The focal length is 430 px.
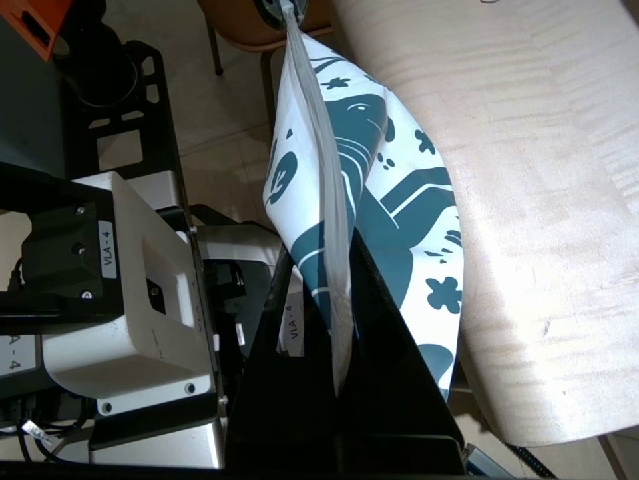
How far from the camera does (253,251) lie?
2.876ft

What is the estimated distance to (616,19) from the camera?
1.224 ft

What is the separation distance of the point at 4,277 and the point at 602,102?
4.699 ft

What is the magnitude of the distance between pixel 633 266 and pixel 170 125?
0.544 meters

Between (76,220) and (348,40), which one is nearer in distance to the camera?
(76,220)

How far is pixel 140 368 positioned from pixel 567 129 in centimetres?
38.7

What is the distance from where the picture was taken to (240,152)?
1.270 meters

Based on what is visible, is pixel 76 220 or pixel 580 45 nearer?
pixel 76 220

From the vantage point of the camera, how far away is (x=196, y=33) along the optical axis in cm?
141.8

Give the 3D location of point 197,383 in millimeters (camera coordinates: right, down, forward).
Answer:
(-140, 164, 477)

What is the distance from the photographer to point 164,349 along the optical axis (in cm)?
33.4

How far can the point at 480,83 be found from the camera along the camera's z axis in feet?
1.197

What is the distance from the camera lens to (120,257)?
0.282 m

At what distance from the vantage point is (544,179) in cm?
33.8

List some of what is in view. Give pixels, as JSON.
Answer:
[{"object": "zip strip", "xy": [332, 219]}]

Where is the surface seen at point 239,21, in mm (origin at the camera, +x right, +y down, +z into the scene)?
(-146, -399, 765)

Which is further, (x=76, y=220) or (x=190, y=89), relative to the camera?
(x=190, y=89)

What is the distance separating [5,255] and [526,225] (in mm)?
1396
